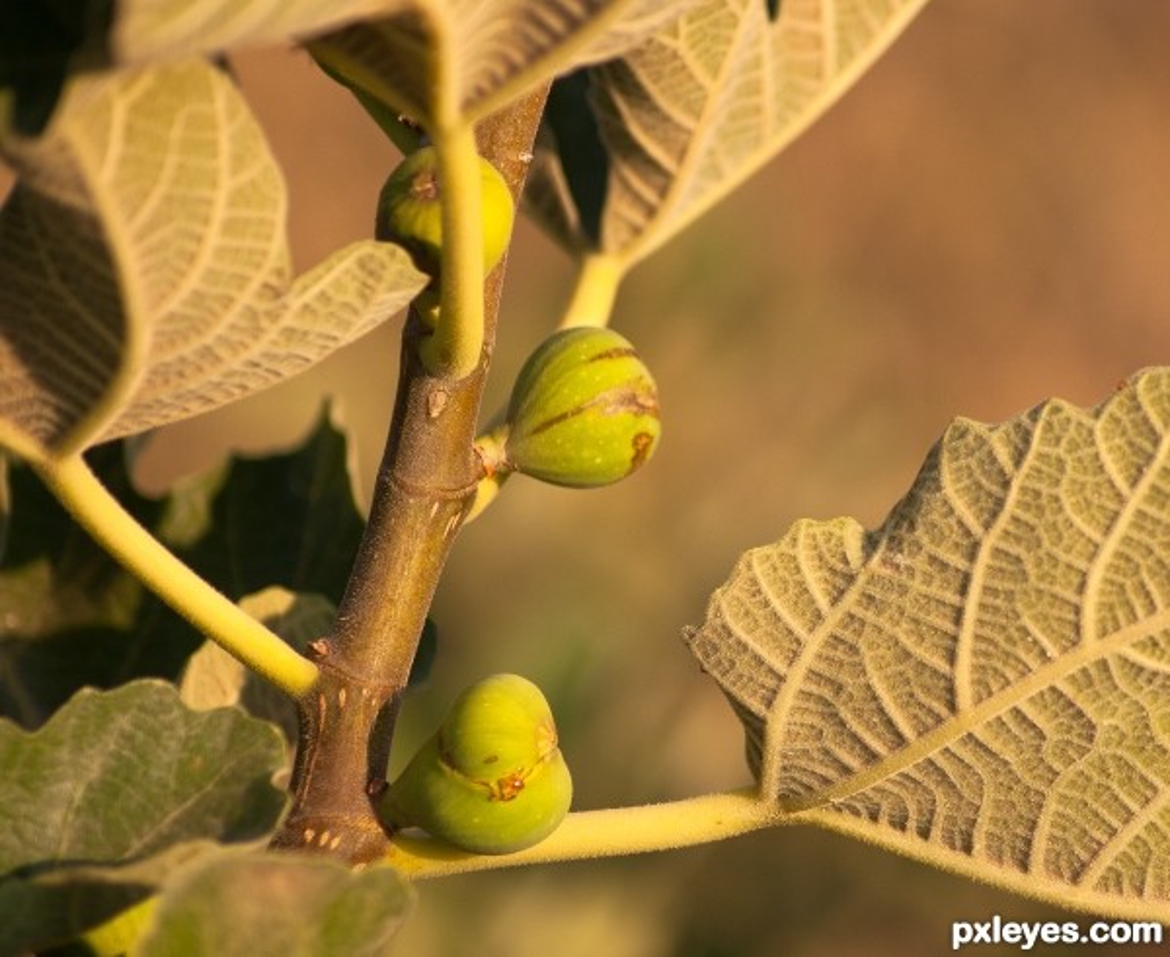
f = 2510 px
Give your best guess for how wide the unripe fig @ (486, 772) is. (in cm) The unripe fig @ (486, 772) has a width of 2.7 cm.
Grasp planning: width of the pale green petiole @ (174, 577)? (in cm) The width across the pale green petiole @ (174, 577) works out to 0.6 cm.
Can you tell how far the brown branch is from the camera? (in cm) From the lens, the brown branch is about 40.0 cm away.
In this picture, how far from the camera is the unripe fig @ (486, 772)? (in cm) The z-distance from the camera to the unripe fig @ (486, 772) is 39.6 cm.
